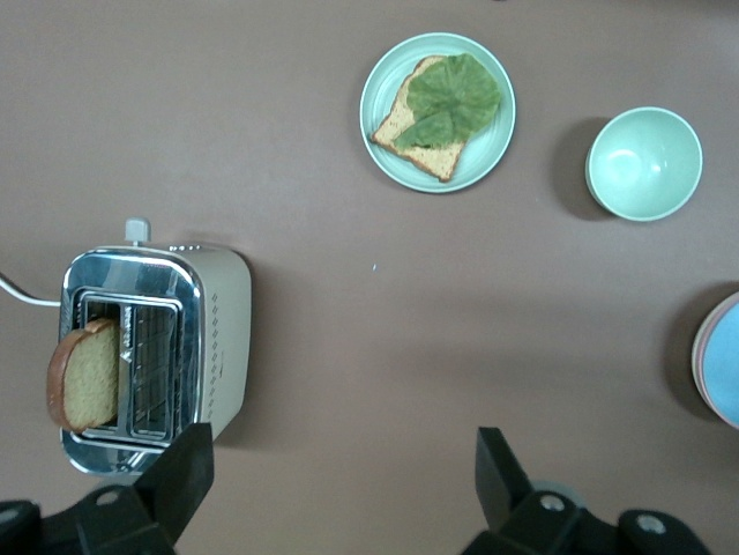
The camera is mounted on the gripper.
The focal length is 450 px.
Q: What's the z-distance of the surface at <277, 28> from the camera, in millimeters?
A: Its depth is about 593 mm.
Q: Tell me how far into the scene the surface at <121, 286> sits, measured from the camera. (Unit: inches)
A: Depth: 17.9 in.
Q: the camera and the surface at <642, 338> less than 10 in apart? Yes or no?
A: No
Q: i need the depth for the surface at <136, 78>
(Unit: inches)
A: I'd say 23.9 in.
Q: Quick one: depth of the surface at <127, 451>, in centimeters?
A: 47.4 cm from the camera.
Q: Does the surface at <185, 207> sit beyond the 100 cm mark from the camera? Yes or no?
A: No
